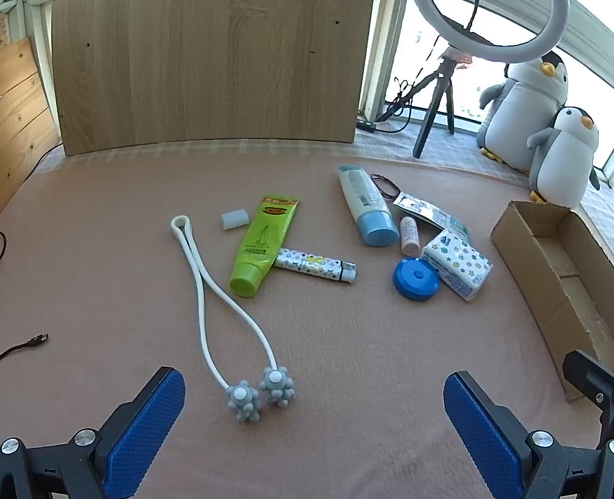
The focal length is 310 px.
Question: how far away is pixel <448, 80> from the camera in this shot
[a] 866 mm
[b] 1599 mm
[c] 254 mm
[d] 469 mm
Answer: [d] 469 mm

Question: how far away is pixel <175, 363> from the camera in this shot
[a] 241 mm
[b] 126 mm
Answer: [a] 241 mm

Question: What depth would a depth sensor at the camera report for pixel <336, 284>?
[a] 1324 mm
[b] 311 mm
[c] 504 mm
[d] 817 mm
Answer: [b] 311 mm

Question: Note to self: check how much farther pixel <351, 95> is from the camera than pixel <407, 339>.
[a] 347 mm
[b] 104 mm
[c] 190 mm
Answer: [c] 190 mm

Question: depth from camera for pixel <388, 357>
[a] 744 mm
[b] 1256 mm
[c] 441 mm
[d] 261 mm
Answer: [d] 261 mm

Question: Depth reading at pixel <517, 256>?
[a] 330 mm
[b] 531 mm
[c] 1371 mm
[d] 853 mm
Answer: [a] 330 mm

